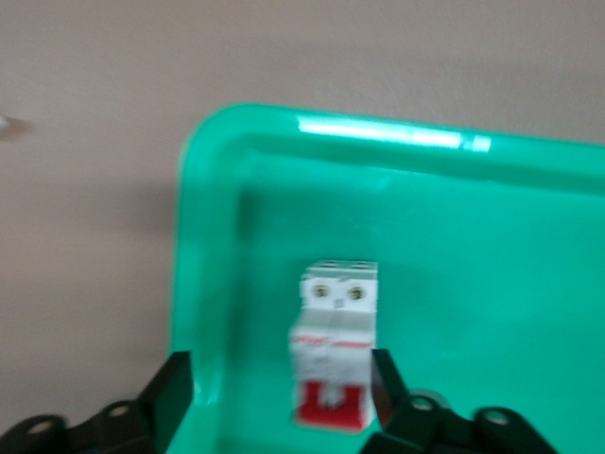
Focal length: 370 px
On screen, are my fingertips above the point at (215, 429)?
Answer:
Yes.
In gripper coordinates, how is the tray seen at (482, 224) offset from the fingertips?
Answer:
4.5 in to the right / 2.2 in up / 2.2 in forward.
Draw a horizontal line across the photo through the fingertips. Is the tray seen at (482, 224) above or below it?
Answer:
Above.
